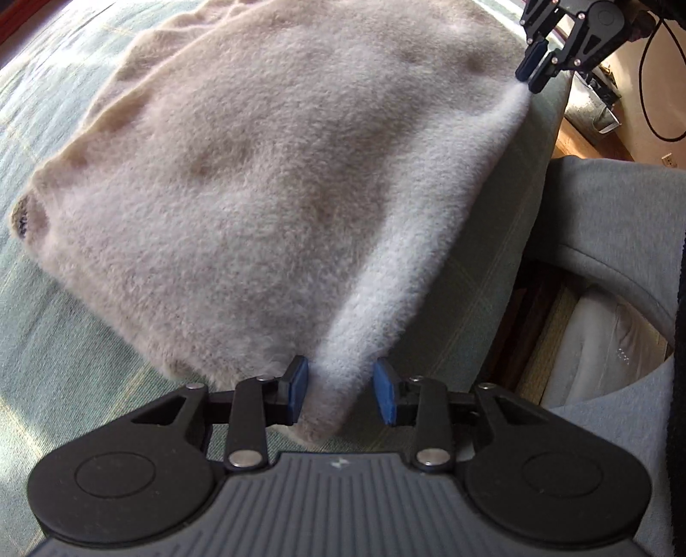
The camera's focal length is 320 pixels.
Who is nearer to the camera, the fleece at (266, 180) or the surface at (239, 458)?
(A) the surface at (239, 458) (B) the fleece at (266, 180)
A
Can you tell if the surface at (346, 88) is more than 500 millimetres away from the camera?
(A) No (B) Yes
A
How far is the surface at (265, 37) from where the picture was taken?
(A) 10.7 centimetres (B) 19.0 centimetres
B
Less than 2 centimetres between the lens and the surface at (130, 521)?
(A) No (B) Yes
A
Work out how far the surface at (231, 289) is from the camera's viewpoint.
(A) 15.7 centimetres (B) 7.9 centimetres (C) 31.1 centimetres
A
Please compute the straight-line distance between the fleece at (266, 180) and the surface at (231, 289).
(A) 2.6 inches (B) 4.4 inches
A
